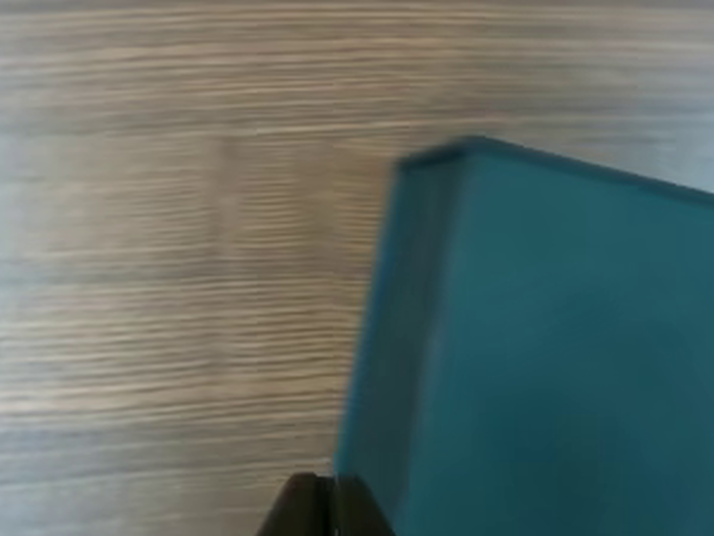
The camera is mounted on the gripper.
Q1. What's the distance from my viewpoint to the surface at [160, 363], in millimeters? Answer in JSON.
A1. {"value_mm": 272}

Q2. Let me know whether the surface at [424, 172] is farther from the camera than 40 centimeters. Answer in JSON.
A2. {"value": false}

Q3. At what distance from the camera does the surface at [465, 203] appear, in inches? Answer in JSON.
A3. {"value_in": 8.0}

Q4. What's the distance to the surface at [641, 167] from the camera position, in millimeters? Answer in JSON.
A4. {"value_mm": 302}

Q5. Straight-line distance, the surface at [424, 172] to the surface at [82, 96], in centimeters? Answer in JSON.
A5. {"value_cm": 12.0}

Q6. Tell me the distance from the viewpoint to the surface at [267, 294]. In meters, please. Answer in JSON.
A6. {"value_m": 0.278}

